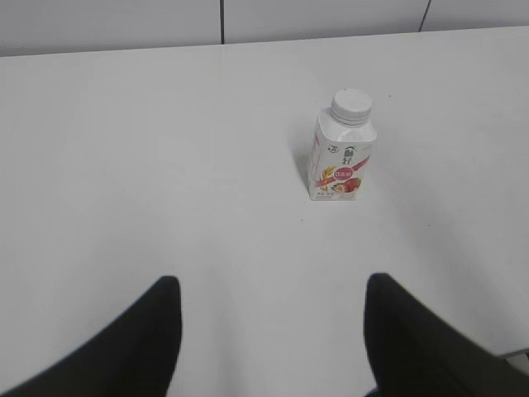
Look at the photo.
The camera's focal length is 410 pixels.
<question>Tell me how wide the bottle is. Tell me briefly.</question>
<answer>That'd be about 0.057 metres.</answer>
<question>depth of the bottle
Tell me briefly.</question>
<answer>About 0.399 metres.</answer>
